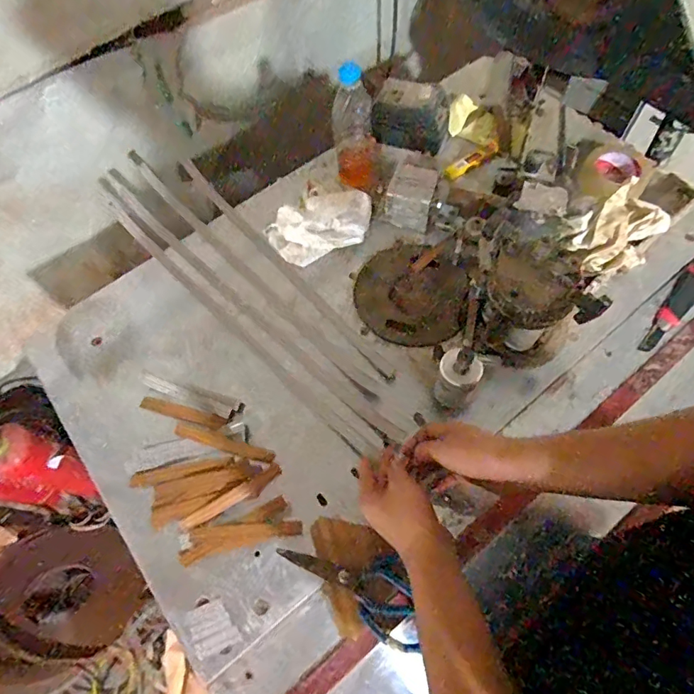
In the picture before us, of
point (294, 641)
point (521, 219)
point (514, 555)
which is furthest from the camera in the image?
point (521, 219)

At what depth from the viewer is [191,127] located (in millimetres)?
1079

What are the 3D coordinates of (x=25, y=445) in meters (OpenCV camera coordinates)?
(-0.814, 0.249, 1.190)

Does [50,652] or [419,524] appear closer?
[419,524]

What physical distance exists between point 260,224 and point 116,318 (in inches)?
11.62

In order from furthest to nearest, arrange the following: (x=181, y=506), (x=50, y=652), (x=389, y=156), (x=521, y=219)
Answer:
(x=50, y=652)
(x=389, y=156)
(x=521, y=219)
(x=181, y=506)

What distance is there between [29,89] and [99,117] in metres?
0.12

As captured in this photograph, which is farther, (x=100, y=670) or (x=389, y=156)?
(x=100, y=670)

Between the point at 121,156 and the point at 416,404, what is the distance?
0.83 meters

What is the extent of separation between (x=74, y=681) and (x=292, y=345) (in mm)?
1173

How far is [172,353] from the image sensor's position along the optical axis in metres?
0.75

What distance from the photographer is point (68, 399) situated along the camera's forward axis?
2.352 feet

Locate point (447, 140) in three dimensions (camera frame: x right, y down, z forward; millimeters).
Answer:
(194, -399, 911)

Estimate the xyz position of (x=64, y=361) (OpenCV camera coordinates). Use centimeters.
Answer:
(-45.1, 2.3, 75.2)

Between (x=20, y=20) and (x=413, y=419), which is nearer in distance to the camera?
(x=413, y=419)

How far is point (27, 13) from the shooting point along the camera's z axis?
80.6cm

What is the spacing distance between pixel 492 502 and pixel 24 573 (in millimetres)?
1399

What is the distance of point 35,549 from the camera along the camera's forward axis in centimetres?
134.7

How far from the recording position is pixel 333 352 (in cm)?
73.8

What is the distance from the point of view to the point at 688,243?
0.80 meters

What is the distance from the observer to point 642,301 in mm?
763

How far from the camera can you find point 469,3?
115.2cm

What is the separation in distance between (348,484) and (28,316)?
1027mm
